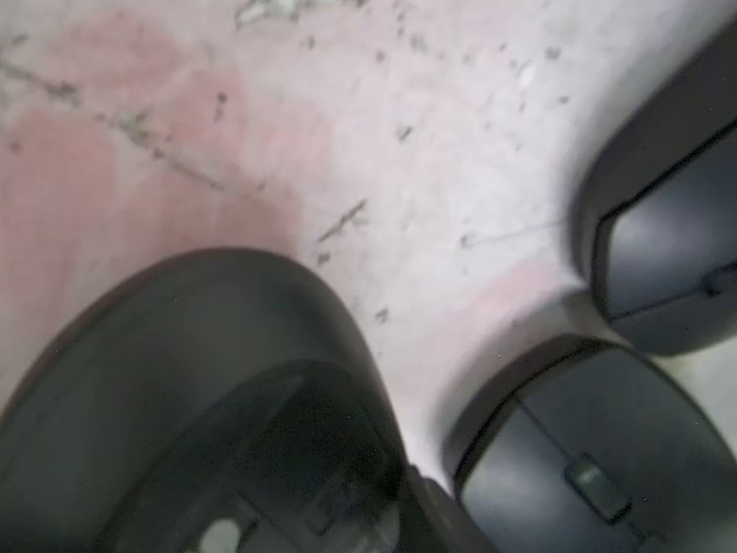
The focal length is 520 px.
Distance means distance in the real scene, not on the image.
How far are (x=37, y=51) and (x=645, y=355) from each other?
134 mm

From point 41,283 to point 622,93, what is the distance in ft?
0.377

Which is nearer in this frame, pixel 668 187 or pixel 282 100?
pixel 282 100

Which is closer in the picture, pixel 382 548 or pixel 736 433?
pixel 382 548

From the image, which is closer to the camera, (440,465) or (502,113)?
(502,113)

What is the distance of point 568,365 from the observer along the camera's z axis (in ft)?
0.421

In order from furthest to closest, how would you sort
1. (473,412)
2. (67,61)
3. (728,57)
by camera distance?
(473,412)
(728,57)
(67,61)

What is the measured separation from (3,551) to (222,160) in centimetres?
5.9

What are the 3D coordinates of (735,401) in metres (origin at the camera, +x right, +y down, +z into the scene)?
(0.106, 0.033, 0.201)

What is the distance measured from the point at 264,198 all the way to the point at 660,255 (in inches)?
2.96

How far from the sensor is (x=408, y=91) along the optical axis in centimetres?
9.3

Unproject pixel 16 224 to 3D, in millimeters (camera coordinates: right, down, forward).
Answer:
(-53, -7, 69)

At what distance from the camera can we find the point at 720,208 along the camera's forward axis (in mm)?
112

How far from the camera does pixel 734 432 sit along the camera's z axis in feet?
0.689

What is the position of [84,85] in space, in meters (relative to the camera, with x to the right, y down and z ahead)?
(-0.040, -0.025, 0.066)

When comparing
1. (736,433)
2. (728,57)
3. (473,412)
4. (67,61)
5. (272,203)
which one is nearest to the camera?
(67,61)

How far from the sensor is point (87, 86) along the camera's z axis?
6.6 cm

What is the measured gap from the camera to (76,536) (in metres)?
0.061

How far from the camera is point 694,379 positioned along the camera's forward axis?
0.602 feet

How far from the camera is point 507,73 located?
0.335 feet

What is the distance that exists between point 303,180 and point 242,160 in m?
0.012

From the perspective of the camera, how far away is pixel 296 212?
9.3 centimetres

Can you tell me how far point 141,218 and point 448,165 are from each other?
0.058 meters
